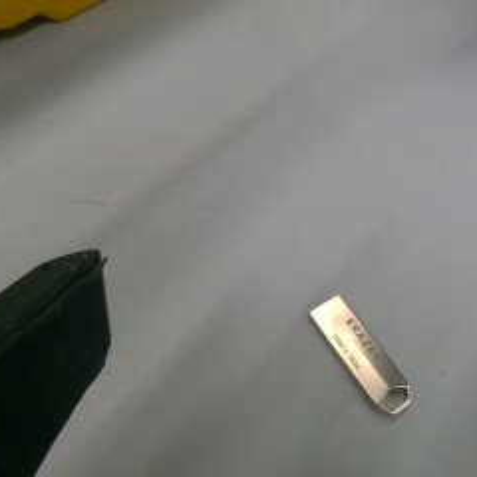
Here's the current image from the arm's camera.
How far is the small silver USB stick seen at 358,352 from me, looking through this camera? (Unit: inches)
5.1
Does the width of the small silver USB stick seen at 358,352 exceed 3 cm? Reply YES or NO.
NO.
